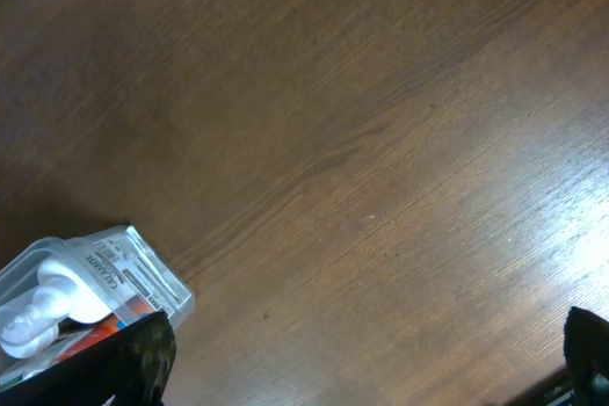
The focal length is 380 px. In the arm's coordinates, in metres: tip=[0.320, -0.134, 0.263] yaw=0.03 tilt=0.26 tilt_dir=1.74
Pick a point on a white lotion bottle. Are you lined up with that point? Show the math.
White lotion bottle: at (22, 323)
Spot straight below the gripper: (367, 184)
Error right in the picture ≈ -0.240 m
Error up in the picture ≈ -0.083 m
Picture right, in the arm's axes = (cos(yaw), sin(yaw)) = (cos(0.03), sin(0.03)) = (1.000, 0.030)
Picture up, in the arm's axes = (-sin(yaw), cos(yaw)) = (-0.030, 1.000)
Move = error right × picture right + error up × picture up = -0.240 × (1.000, 0.030) + (-0.083) × (-0.030, 1.000) = (-0.238, -0.090) m
Target = tip + move = (0.320, -0.134) + (-0.238, -0.090) = (0.082, -0.224) m
Length of the move = √((-0.238)² + (-0.090)²) = 0.254 m
Lined up (within 0.02 m)? 0.254 ≥ 0.02, so no
